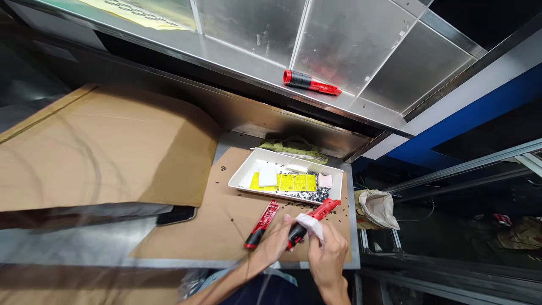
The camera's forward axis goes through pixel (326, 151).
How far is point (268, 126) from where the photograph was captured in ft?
2.021

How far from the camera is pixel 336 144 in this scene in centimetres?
71.1

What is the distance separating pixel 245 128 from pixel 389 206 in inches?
42.95

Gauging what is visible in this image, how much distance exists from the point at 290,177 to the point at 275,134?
284 mm

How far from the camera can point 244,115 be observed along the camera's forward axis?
1.823ft

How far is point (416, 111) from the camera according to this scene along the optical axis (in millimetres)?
451

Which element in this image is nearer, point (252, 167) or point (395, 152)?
point (252, 167)

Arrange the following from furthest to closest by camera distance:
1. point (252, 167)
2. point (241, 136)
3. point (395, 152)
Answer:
point (395, 152), point (241, 136), point (252, 167)

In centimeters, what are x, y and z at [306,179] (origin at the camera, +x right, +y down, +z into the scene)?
(-8.4, 15.7, 58.1)

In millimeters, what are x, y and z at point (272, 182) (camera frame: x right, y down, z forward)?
(-204, 156, 523)

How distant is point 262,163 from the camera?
1.907 feet

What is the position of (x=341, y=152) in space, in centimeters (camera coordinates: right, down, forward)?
(8.3, 0.4, 74.6)

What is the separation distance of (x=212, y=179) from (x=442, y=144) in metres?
1.032

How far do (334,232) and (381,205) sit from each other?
0.961 m

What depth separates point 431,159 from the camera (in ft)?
2.658

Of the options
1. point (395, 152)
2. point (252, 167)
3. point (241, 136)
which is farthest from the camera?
point (395, 152)

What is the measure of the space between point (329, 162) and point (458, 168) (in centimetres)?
63.0

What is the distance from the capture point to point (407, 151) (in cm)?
72.8

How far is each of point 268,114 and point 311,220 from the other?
50.3cm

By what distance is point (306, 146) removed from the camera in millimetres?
629

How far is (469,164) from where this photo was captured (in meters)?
0.631
